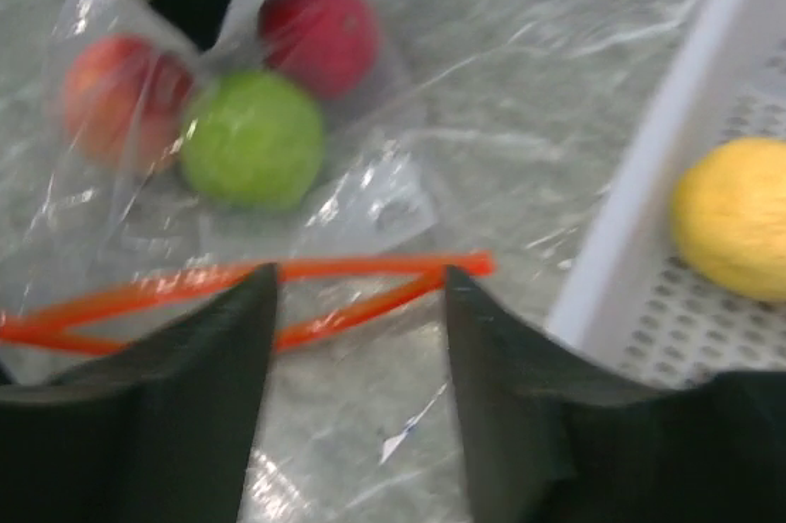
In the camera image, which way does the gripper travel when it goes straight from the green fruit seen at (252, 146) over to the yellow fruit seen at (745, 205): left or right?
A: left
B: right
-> B
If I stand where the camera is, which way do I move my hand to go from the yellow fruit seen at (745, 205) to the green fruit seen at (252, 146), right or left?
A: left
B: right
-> A
